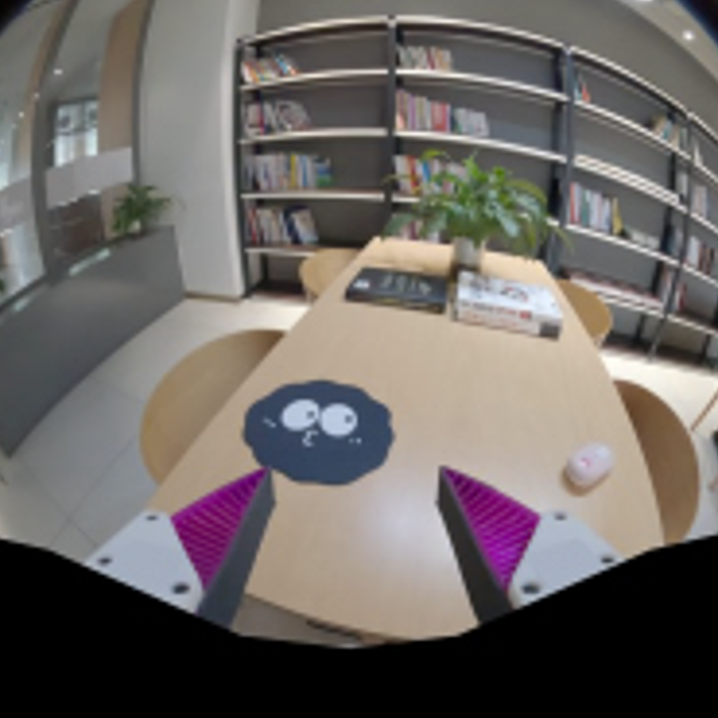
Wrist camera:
Point to a leafy green plant. (Use 'unknown' if it's out of view.)
(483,203)
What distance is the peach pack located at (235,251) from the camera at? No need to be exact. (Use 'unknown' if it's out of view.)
unknown
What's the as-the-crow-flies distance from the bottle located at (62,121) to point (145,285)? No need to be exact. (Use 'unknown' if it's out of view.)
unknown
At which pixel can you see a wooden table, and how far away, in metres? (Use 'unknown' if it's out of view.)
(421,393), 0.5 m
